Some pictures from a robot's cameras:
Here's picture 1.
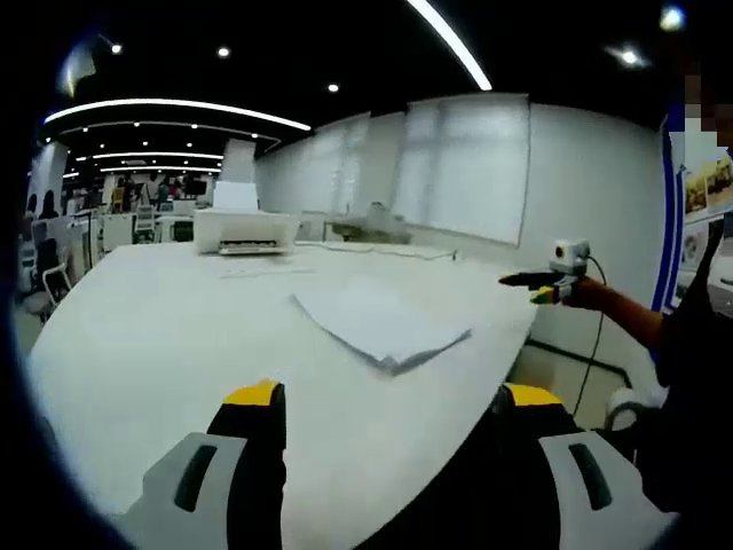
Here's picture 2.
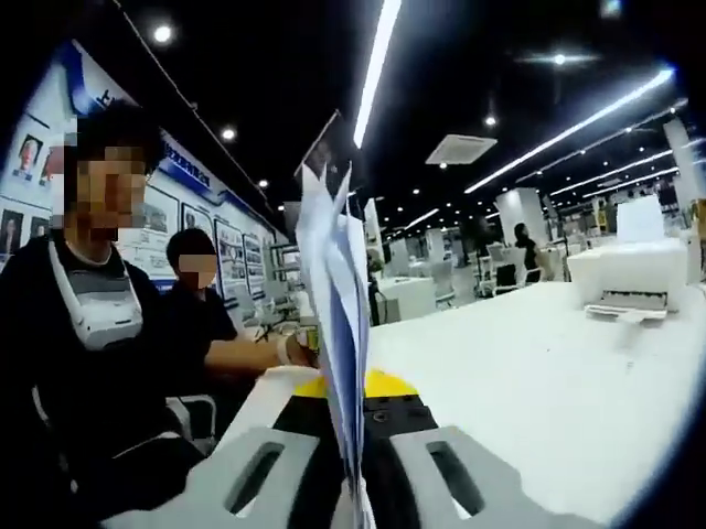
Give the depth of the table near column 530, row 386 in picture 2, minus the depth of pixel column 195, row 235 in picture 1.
-16.2 inches
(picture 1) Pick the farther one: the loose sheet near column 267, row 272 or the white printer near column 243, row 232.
The white printer
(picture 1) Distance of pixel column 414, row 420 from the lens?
Around 7.6 inches
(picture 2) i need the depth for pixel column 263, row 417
Around 11.5 inches
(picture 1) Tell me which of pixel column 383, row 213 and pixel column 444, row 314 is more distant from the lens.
Pixel column 383, row 213
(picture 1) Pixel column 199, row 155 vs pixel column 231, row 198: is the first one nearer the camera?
No
